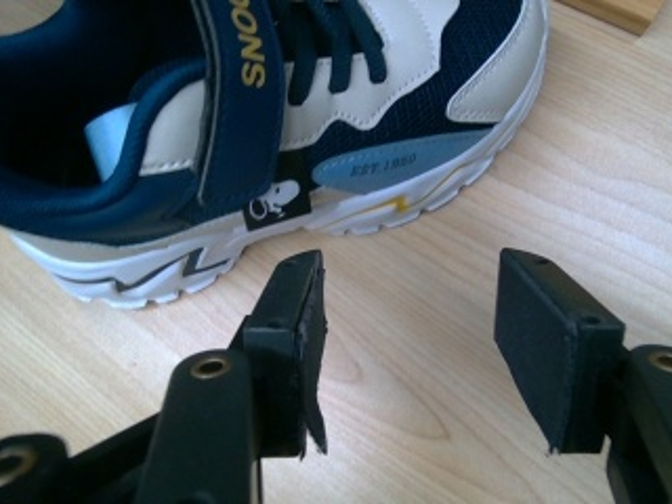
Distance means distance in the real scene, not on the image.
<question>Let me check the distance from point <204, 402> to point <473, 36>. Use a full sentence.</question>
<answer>The straight-line distance between point <204, 402> and point <473, 36> is 14.2 centimetres.</answer>
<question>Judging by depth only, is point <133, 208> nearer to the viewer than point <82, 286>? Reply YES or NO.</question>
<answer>YES</answer>
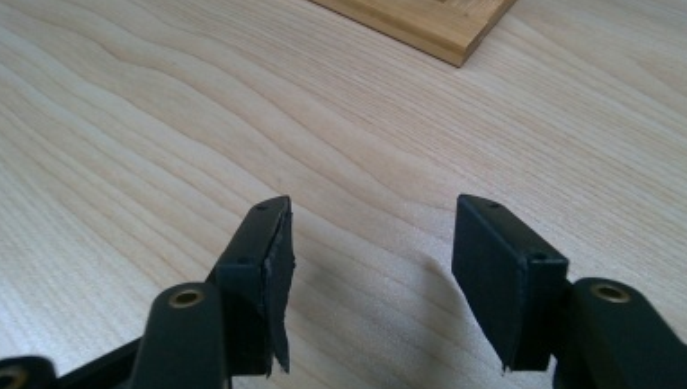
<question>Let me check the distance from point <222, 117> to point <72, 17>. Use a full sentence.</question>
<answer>The straight-line distance between point <222, 117> and point <72, 17> is 9.9 centimetres.</answer>
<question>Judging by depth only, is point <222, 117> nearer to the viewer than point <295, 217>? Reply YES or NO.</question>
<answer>NO</answer>
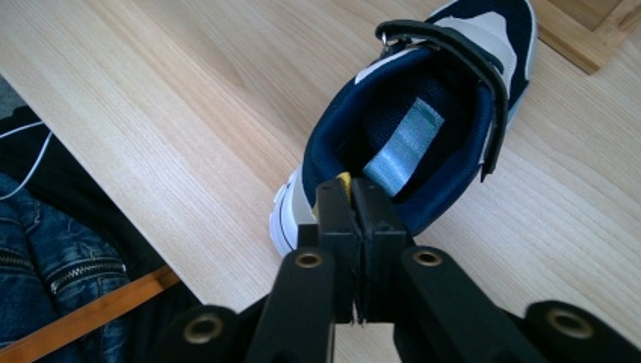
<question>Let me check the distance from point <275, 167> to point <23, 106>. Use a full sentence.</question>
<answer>The straight-line distance between point <275, 167> and point <23, 106> is 28.3 centimetres.</answer>
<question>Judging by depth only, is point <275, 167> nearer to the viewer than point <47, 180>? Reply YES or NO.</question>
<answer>YES</answer>
